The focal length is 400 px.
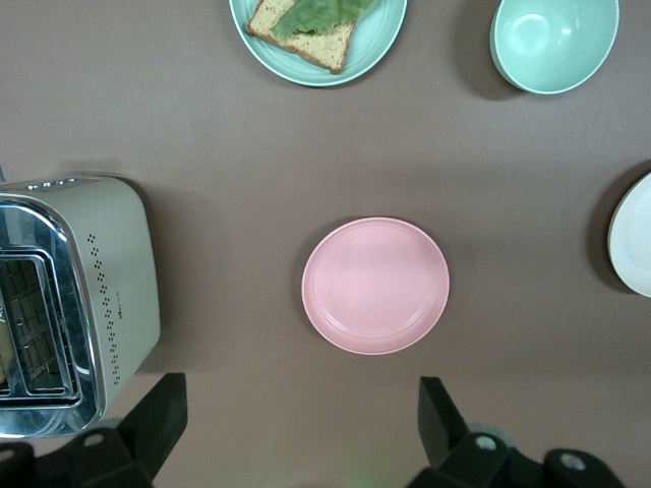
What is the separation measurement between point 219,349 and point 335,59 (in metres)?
0.417

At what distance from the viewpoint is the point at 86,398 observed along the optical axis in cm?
39.2

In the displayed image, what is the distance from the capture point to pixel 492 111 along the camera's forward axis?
1.616 ft

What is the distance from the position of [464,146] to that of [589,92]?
0.550 feet

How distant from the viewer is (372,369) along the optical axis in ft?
1.933

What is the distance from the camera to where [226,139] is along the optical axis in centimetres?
49.1

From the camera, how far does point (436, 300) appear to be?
545 mm

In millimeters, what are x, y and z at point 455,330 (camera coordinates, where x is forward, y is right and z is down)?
(575, 185, 121)

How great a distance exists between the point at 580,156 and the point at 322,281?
37.7 cm

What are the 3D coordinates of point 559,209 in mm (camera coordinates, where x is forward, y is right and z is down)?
(530, 313, -52)

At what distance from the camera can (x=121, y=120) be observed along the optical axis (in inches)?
18.92

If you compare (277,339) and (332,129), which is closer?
(332,129)

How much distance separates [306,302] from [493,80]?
36.8 cm

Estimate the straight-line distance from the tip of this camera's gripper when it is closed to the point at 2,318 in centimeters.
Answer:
36.1

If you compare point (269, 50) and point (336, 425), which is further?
point (336, 425)

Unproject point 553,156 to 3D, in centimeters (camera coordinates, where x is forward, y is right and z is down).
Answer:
(51.0, 29.4, -12.1)

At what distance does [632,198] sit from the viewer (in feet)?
1.687

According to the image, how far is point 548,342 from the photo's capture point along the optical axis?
585 mm

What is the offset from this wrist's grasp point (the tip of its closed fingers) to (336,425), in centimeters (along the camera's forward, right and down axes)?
(44.9, 2.2, 21.4)

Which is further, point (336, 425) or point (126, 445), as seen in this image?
point (336, 425)

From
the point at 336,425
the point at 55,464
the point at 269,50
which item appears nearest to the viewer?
the point at 55,464

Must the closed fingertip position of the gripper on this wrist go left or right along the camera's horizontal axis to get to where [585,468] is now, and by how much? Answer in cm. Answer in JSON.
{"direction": "right", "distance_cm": 7.2}

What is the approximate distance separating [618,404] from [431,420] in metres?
0.675

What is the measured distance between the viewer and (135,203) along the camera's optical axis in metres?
0.476

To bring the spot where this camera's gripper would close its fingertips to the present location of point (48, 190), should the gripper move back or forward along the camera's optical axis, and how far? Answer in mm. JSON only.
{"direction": "forward", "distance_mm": 210}

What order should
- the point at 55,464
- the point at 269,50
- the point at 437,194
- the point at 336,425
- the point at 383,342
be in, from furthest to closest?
1. the point at 336,425
2. the point at 383,342
3. the point at 437,194
4. the point at 269,50
5. the point at 55,464

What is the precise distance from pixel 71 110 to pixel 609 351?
816mm
